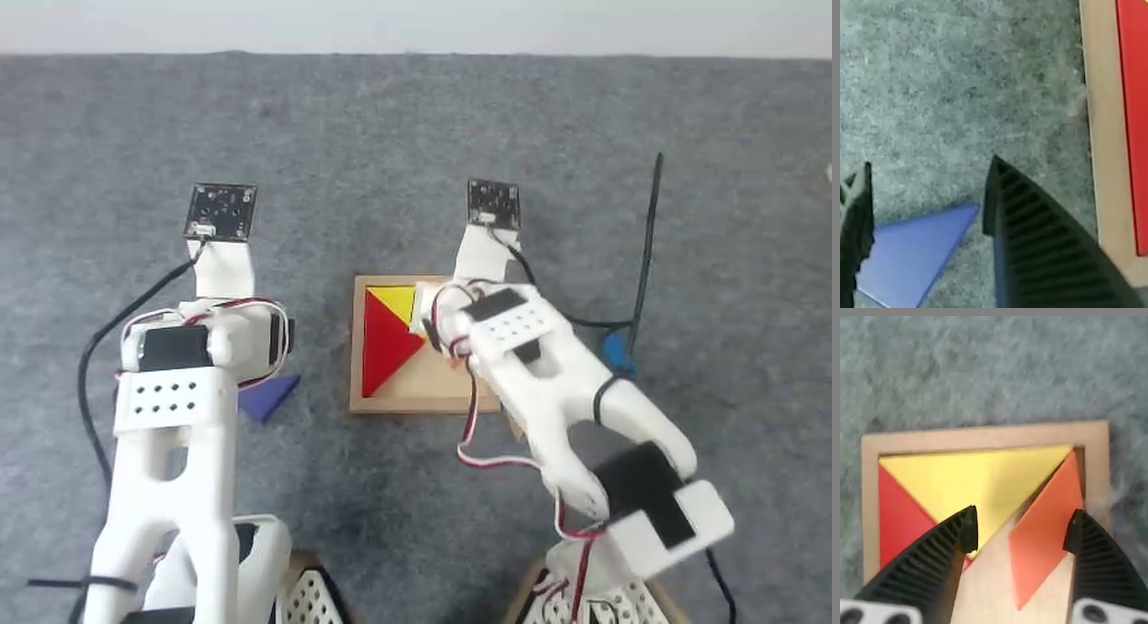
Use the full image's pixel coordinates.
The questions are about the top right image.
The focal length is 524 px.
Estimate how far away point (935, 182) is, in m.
0.185
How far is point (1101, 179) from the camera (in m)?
0.180
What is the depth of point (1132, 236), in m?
0.180
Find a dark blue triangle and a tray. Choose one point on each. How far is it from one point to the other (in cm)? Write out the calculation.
Dark blue triangle: pixel (912, 258), depth ≈ 17.5 cm
Tray: pixel (1096, 92), depth ≈ 18.0 cm
Gap in the image plane ≈ 8.4 cm
Depth gap = 18.0 - 17.5 = 0.5 cm
Total distance = √(gap in the image plane² + depth gap²) = √(8.4² + 0.5²) = 8.4 cm
